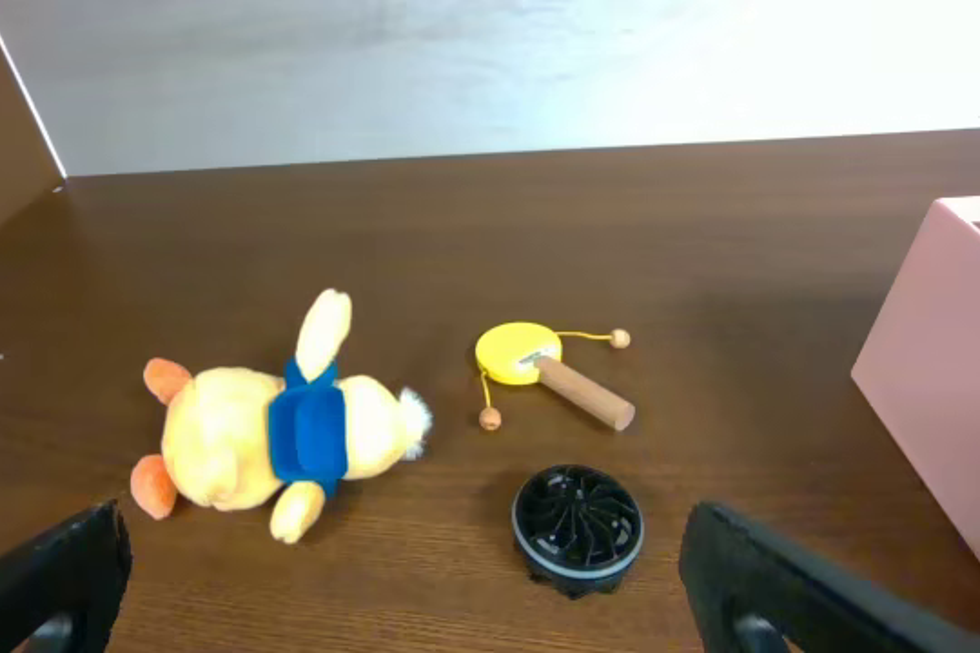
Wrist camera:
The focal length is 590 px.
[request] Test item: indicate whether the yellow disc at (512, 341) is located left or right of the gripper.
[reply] Right, judging by the image.
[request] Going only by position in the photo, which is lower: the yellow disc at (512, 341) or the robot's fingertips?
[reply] In the photo, the robot's fingertips appear lower than the yellow disc at (512, 341).
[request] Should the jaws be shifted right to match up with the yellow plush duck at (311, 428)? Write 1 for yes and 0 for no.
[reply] 0
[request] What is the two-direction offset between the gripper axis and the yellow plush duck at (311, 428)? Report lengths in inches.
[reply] Go 1.7 in to the left and 3.3 in down.
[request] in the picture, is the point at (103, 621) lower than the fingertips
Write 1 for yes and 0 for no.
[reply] 1.
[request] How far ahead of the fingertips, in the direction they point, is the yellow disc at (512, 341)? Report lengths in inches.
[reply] The yellow disc at (512, 341) is 9.4 in ahead.
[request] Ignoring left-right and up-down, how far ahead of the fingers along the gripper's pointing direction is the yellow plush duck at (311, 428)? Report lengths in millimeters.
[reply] 145 mm in the pointing direction.
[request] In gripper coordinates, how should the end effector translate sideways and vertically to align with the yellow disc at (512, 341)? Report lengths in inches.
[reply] To line the gripper up with the yellow disc at (512, 341) in its own frame, it should move 2.4 in to the right and 3.5 in down.
